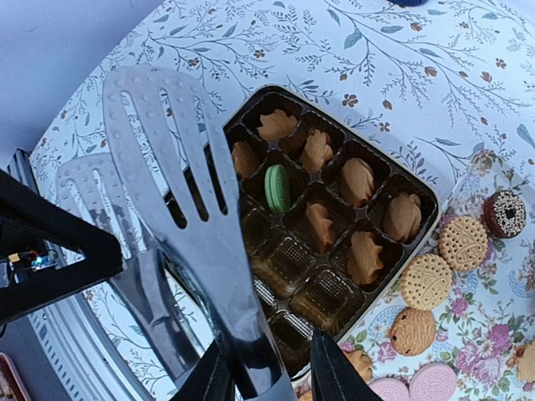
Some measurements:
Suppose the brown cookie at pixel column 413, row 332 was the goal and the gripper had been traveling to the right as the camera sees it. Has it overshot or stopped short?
Stopped short
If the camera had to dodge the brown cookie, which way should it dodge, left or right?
Left
